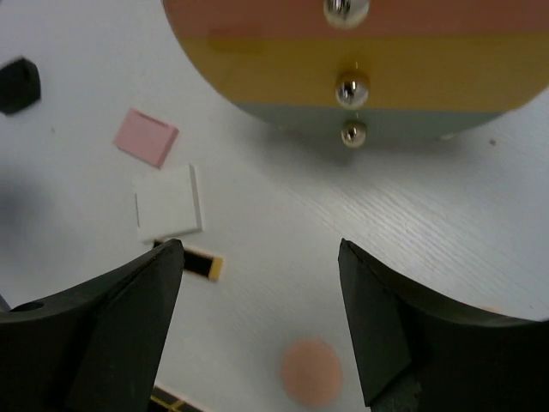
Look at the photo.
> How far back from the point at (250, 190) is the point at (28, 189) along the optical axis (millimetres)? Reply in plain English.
Around 87 millimetres deeper.
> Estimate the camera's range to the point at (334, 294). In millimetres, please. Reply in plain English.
325 millimetres, roughly.
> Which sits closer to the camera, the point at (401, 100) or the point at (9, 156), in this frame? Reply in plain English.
That's the point at (401, 100).
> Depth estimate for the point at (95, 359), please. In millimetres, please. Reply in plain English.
It's 76 millimetres away.
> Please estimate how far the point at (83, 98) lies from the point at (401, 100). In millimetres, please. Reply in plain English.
They're about 418 millimetres apart.
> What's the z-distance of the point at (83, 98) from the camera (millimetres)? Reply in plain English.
451 millimetres, roughly.
